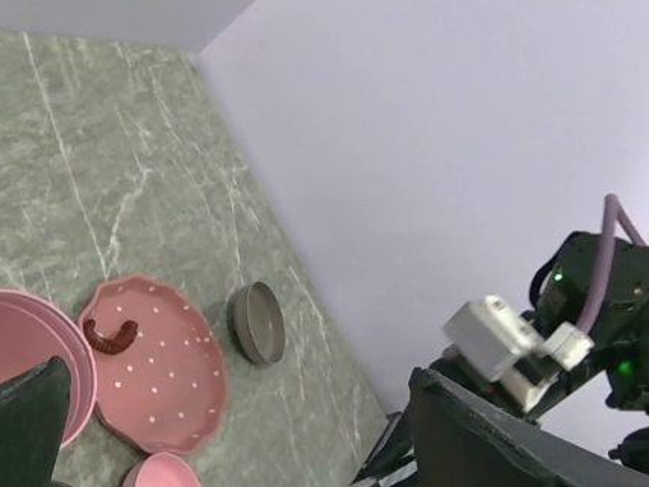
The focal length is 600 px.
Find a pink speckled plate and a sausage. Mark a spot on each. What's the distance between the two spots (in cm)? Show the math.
Pink speckled plate: pixel (163, 390), depth ≈ 62.2 cm
Sausage: pixel (126, 337), depth ≈ 59.6 cm
Offset in the image plane ≈ 6.5 cm
Depth offset = 62.2 − 59.6 = 2.6 cm
Total distance = √(offset in the image plane² + depth offset²) = √(6.5² + 2.6²) = 7.0 cm
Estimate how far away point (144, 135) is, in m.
0.79
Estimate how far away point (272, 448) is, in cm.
73.6
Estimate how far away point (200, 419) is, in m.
0.65
